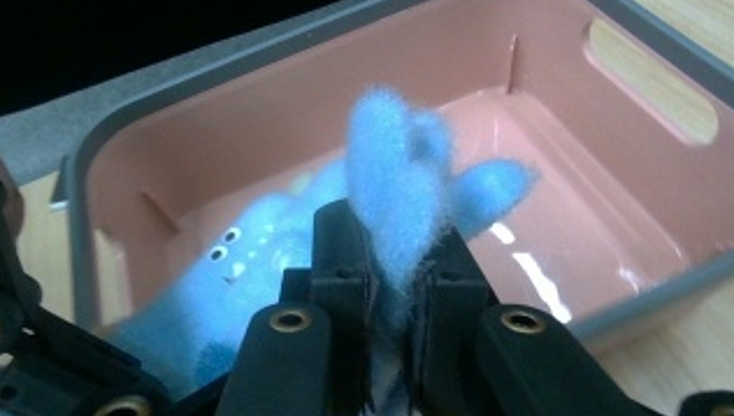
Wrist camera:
point [80, 382] depth estimate: 3.3 inches.
camera-to-point [296, 110] distance: 11.3 inches.
point [298, 91] camera depth: 11.0 inches.
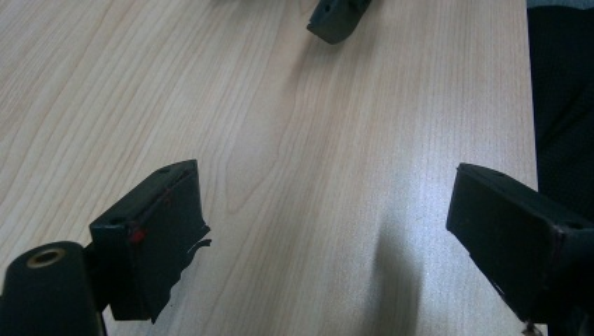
point [224, 123] depth estimate: 6.1 inches.
camera-to-point [457, 214] distance: 3.7 inches.
point [30, 149] camera depth: 6.1 inches.
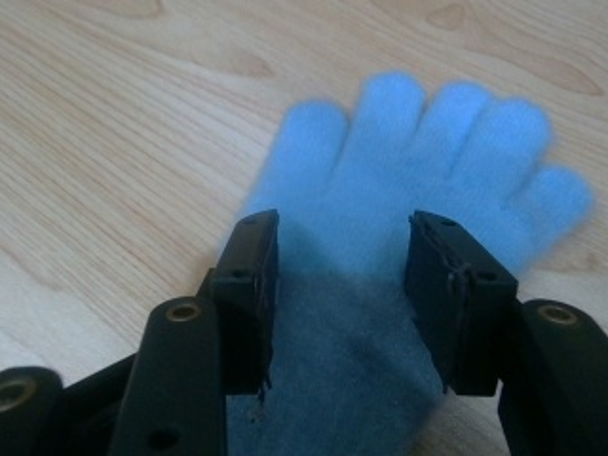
point [105, 306] depth estimate: 4.5 inches.
camera-to-point [411, 46] distance: 5.7 inches.
point [409, 228] camera depth: 3.8 inches.
